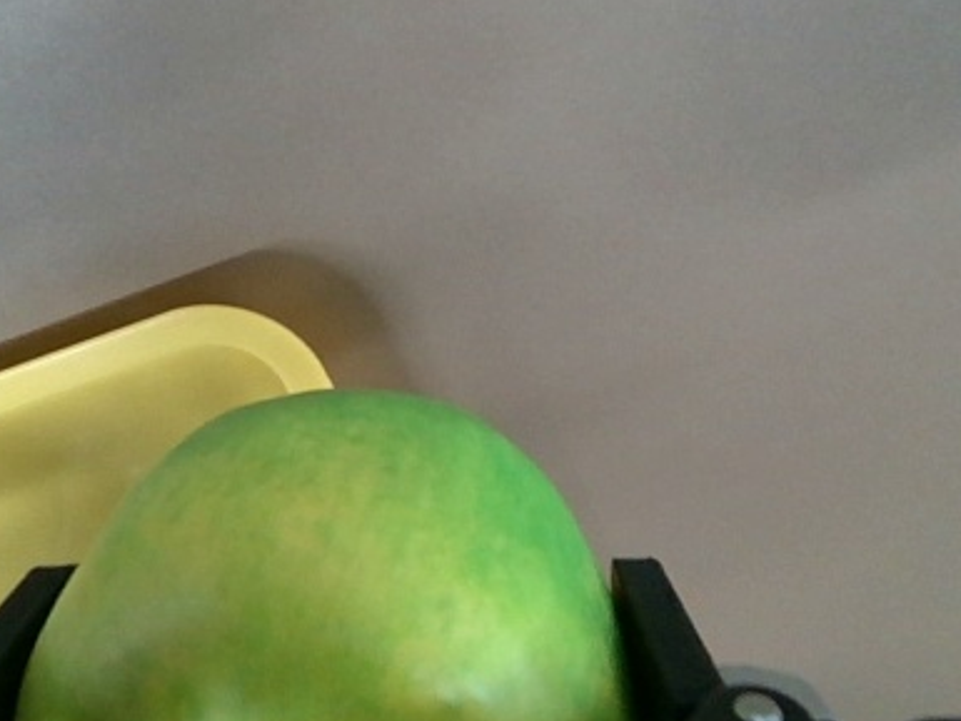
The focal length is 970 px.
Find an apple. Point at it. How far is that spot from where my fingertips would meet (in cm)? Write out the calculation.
Where the fingertips would meet: at (346, 585), depth ≈ 16.4 cm
Apple: at (340, 622), depth ≈ 10.8 cm
Ahead = object depth - fingertip depth = 10.8 - 16.4 = -5.6 cm
Right of the fingertips ≈ 0.3 cm
Down from the fingertips ≈ -1.6 cm
Straight-line distance = sqrt(ahead^2 + right^2 + down^2) = sqrt((-5.6)^2 + 0.3^2 + (-1.6)^2) = 5.8 cm
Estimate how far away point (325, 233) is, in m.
0.317
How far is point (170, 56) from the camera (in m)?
0.293
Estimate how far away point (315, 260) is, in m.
0.322
